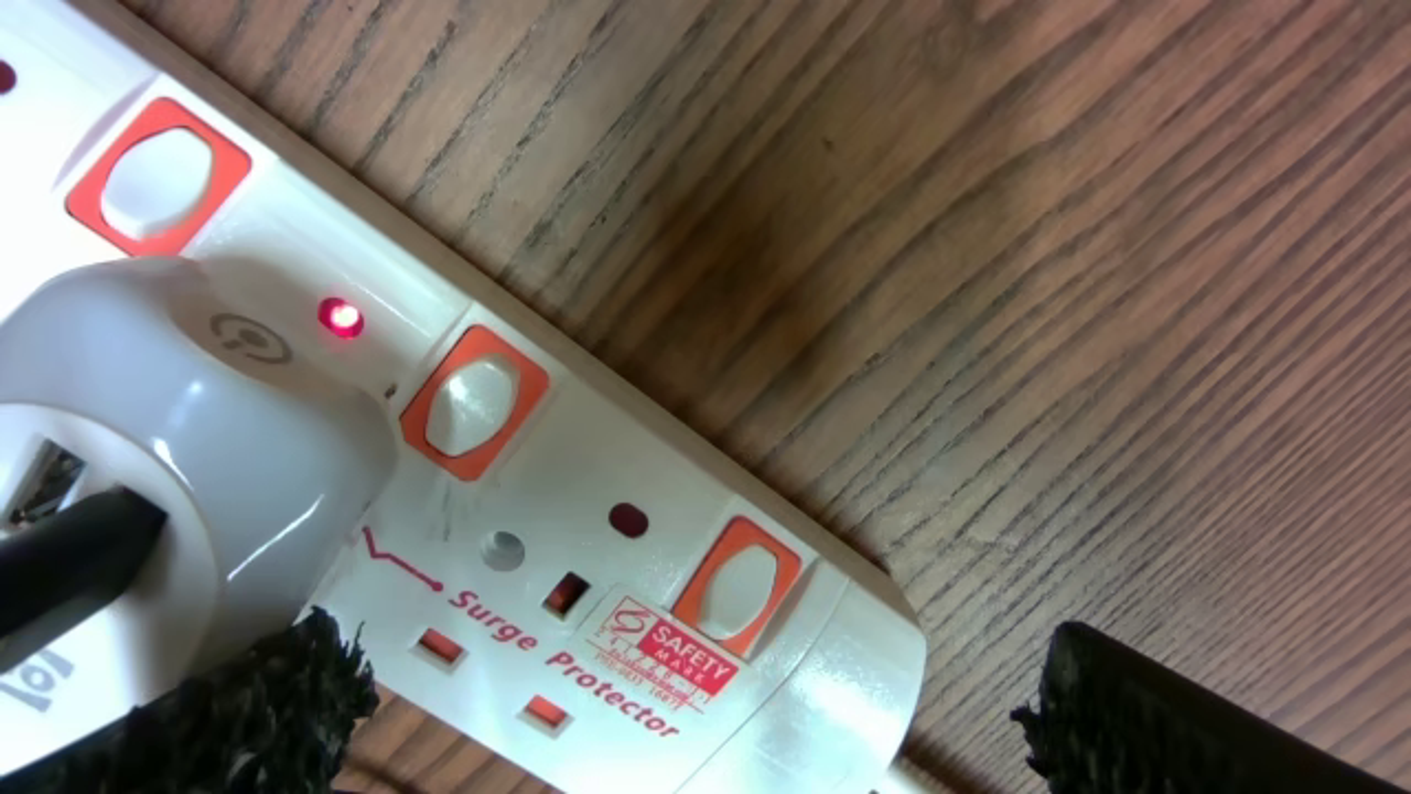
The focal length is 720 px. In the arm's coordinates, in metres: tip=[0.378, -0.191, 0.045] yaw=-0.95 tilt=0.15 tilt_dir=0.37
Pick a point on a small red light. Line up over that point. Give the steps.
Small red light: pixel (340, 316)
Where the gripper would land: (692, 555)
Offset right in the image ≈ -0.055 m
Offset up in the image ≈ 0.040 m
Image right, in the arm's axes = (cos(yaw), sin(yaw)) = (cos(-0.95), sin(-0.95)) = (0.582, -0.813)
Image up, in the arm's axes = (-sin(yaw), cos(yaw)) = (0.813, 0.582)
Move = offset right × image right + offset up × image up = -0.055 × (0.582, -0.813) + 0.040 × (0.813, 0.582) = (0.001, 0.068) m
Target = tip + move = (0.378, -0.191) + (0.001, 0.068) = (0.379, -0.123) m
Length of the move = √(0.001² + 0.068²) = 0.068 m
Lined up before the move (within 0.02 m)? 0.068 ≥ 0.02, so no
